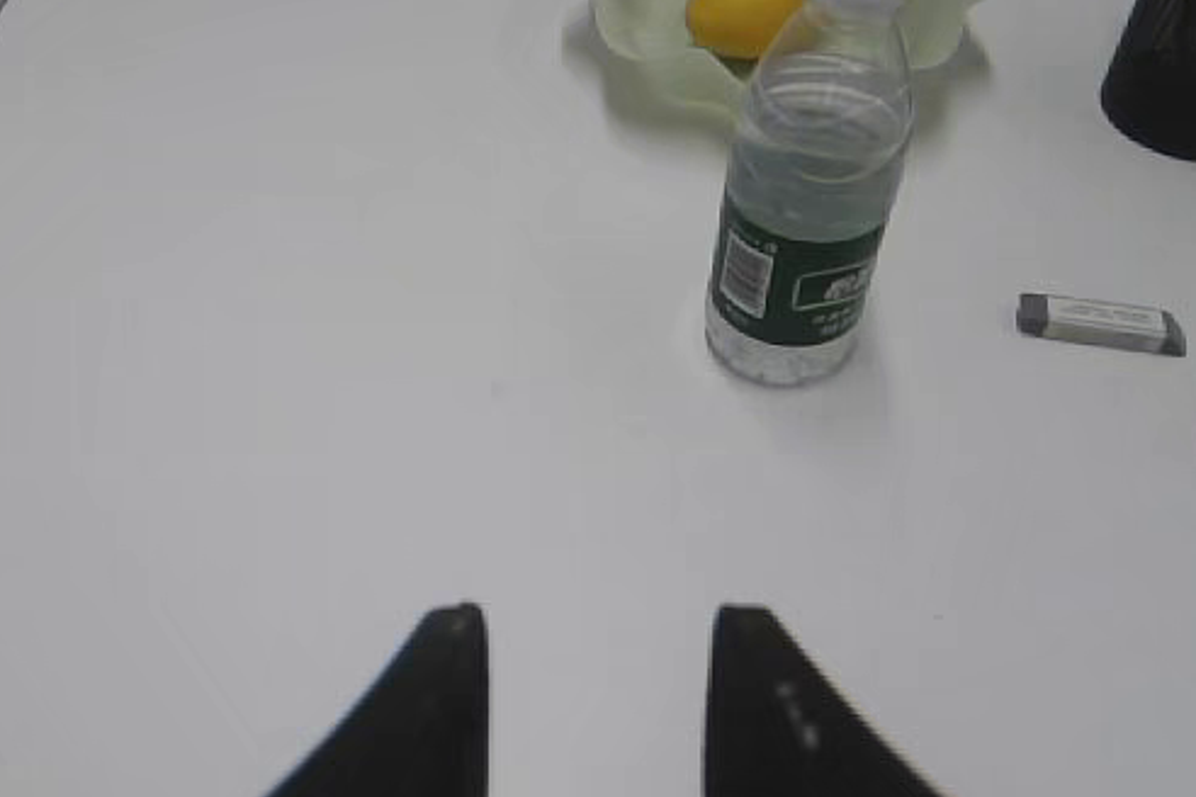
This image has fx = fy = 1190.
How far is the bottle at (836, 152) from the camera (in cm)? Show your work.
Physical size ≈ 5.4 cm
Edge pixels: (740, 125), (899, 170)
Size in pixels = √((899 - 740)² + (170 - 125)²) = 165 px
Depth = focal length × physical size / size in pixels = 1190 × 5.4 / 165 = 38.9 cm
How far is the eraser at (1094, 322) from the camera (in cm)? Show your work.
Physical size ≈ 6.3 cm
Edge pixels: (1017, 312), (1183, 334)
Size in pixels = √((1183 - 1017)² + (334 - 312)²) = 167 px
Depth = focal length × physical size / size in pixels = 1190 × 6.3 / 167 = 44.9 cm
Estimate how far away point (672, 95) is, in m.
0.57
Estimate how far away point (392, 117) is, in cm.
56.5
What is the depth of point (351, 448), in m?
0.43
